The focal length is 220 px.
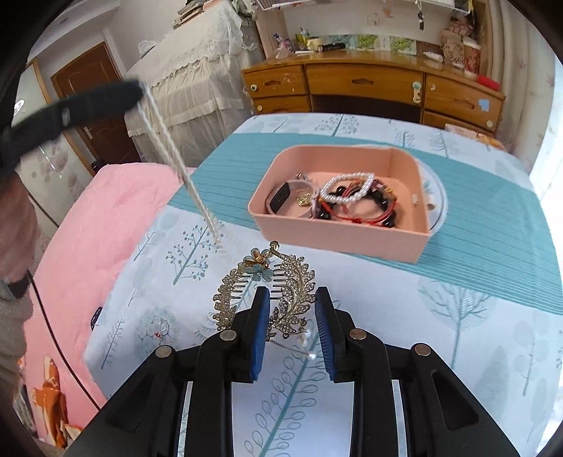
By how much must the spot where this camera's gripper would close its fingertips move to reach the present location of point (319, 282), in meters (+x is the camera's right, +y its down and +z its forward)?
(0.027, 0.007, 0.092)

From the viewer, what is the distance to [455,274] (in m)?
0.188

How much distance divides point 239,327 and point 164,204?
0.651 metres

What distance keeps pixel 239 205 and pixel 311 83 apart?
0.836 metres

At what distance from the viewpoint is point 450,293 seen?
0.588ft

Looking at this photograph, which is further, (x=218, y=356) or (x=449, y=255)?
(x=449, y=255)

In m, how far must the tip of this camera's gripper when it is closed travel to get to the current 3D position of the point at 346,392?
0.110

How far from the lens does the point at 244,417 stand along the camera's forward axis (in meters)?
0.153

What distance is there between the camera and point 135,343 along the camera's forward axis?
8.39 inches

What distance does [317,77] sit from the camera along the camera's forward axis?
0.762m

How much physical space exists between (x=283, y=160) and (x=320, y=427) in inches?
12.48

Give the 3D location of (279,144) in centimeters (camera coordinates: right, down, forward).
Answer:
(-2.6, -18.8, 39.6)

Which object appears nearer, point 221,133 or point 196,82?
point 196,82

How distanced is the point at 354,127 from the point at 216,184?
0.294m

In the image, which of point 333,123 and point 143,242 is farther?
point 333,123

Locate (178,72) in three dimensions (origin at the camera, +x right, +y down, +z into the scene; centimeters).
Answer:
(-73.1, -107.1, 93.0)

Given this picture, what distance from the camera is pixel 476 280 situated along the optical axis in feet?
0.580

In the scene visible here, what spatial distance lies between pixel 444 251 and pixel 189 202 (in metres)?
0.392

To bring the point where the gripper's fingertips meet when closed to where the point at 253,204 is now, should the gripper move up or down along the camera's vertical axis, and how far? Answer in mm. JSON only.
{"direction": "up", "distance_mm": 77}

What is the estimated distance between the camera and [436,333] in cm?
16.2

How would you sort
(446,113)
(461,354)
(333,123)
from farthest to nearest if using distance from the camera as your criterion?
(446,113) → (333,123) → (461,354)

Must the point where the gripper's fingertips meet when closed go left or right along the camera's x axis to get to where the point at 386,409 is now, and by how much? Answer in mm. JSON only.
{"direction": "right", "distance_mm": 24}

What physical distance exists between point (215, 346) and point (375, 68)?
38.73 inches

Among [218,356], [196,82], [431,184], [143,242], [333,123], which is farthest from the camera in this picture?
[196,82]

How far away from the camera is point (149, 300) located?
0.818ft

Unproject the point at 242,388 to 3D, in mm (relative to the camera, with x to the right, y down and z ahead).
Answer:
(-48, 143, 170)

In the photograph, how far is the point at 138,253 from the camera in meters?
0.305
